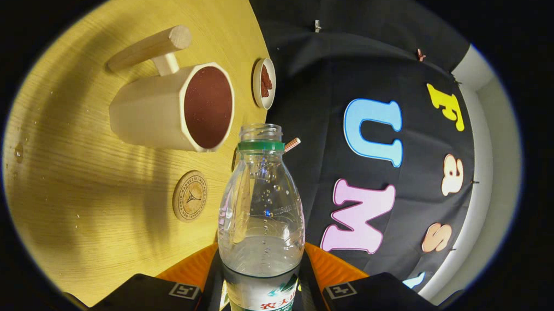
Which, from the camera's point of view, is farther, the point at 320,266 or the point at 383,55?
the point at 383,55

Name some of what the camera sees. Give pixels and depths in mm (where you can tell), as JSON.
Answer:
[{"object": "clear plastic bottle", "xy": [261, 222]}, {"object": "small white dish", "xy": [264, 83]}, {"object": "beige faceted cup", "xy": [171, 109], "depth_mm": 96}, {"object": "round cork coaster", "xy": [190, 195], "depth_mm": 249}, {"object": "wooden table", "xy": [89, 206]}]

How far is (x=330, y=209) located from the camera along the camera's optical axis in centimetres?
65.0

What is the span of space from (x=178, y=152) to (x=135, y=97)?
144mm

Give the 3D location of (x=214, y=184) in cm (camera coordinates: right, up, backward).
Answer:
(-12.1, -6.4, -33.0)

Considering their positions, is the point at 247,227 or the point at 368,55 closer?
the point at 247,227

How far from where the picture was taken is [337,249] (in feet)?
2.028

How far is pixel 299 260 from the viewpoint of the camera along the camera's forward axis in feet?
0.326

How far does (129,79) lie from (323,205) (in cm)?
70.5

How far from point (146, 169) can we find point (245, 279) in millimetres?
177

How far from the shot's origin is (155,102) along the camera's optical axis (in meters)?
0.095

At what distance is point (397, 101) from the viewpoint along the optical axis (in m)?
0.697

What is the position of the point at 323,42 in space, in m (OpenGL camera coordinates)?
(0.269, 0.727, -0.774)

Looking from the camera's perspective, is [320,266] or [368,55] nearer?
[320,266]

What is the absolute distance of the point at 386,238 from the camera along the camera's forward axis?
60.4 centimetres

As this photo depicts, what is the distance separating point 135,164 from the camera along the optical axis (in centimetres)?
15.4

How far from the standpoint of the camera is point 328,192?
662 mm

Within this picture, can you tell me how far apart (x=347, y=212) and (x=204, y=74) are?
70.3 cm
